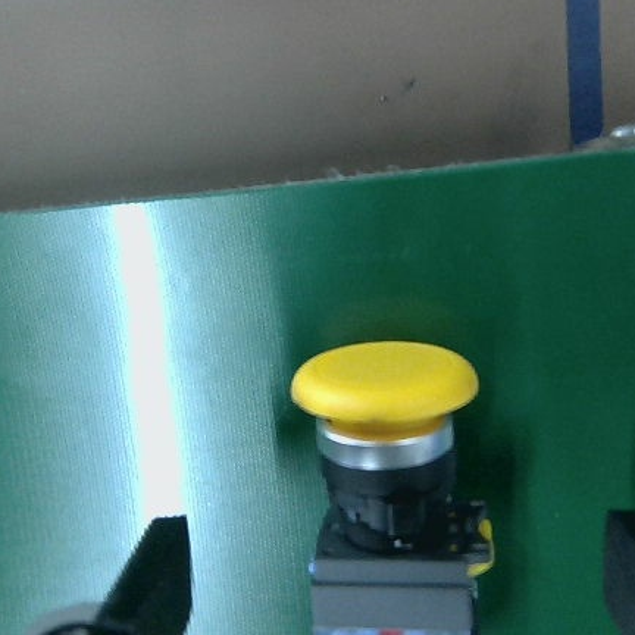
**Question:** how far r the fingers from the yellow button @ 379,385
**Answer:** About 3.9 cm from the yellow button @ 379,385.

